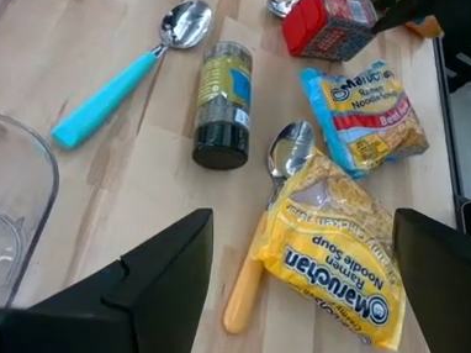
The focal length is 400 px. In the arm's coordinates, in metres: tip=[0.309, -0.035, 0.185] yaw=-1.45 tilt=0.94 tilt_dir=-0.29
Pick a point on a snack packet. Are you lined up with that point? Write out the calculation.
Snack packet: pixel (323, 243)
Spot straight below the gripper: (144, 306)
Offset right in the image ≈ 0.124 m
Offset up in the image ≈ 0.050 m
Image right, in the arm's axes = (cos(yaw), sin(yaw)) = (cos(-1.45), sin(-1.45)) = (0.121, -0.993)
Image up, in the arm's axes = (-sin(yaw), cos(yaw)) = (0.993, 0.121)
Move = offset right × image right + offset up × image up = 0.124 × (0.121, -0.993) + 0.050 × (0.993, 0.121) = (0.065, -0.117) m
Target = tip + move = (0.309, -0.035) + (0.065, -0.117) = (0.374, -0.152) m
Length of the move = √(0.065² + (-0.117)²) = 0.134 m
Lined up (within 0.02 m)? 0.134 ≥ 0.02, so no
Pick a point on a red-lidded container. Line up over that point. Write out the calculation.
Red-lidded container: pixel (332, 19)
Spot straight below the gripper: (144, 306)
Offset right in the image ≈ 0.129 m
Offset up in the image ≈ 0.269 m
Image right, in the arm's axes = (cos(yaw), sin(yaw)) = (cos(-1.45), sin(-1.45)) = (0.121, -0.993)
Image up, in the arm's axes = (-sin(yaw), cos(yaw)) = (0.993, 0.121)
Move = offset right × image right + offset up × image up = 0.129 × (0.121, -0.993) + 0.269 × (0.993, 0.121) = (0.283, -0.096) m
Target = tip + move = (0.309, -0.035) + (0.283, -0.096) = (0.592, -0.131) m
Length of the move = √(0.283² + (-0.096)²) = 0.299 m
Lined up to begin with (within 0.02 m)? 0.299 ≥ 0.02, so no
